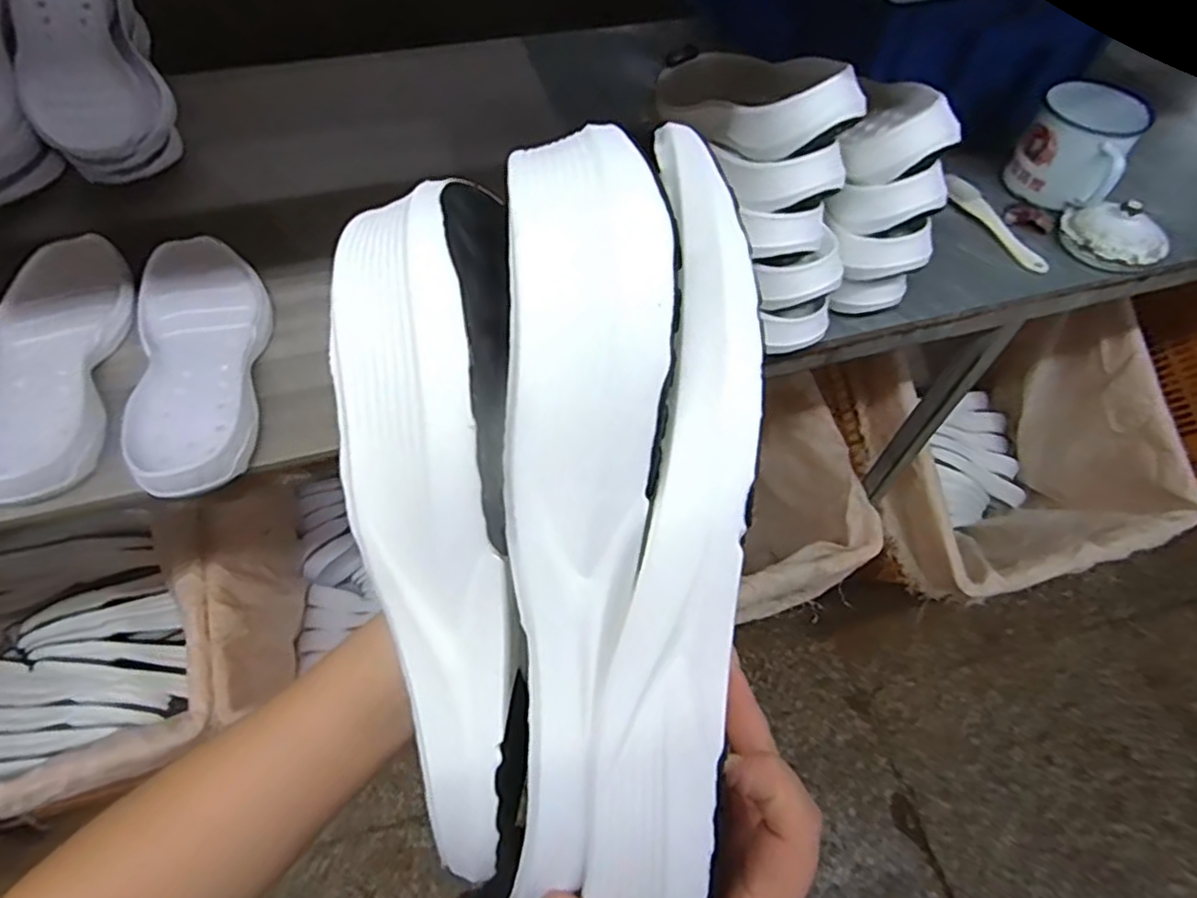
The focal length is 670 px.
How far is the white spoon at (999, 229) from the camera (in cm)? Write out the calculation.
Opposite edges: (945, 176), (1043, 274)
Actual span across the line of sight ≈ 14.7 cm
Span in the image = sqrt((1043 - 945)^2 + (274 - 176)^2) = 139 px
Depth = focal length * actual span / span in the image = 670 * 14.7 / 139 = 70.9 cm
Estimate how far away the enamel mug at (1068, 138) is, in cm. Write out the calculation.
Opposite edges: (1115, 86), (1045, 210)
Actual span across the line of sight ≈ 15.3 cm
Span in the image = sqrt((1115 - 1045)^2 + (210 - 86)^2) = 142 px
Depth = focal length * actual span / span in the image = 670 * 15.3 / 142 = 72.2 cm
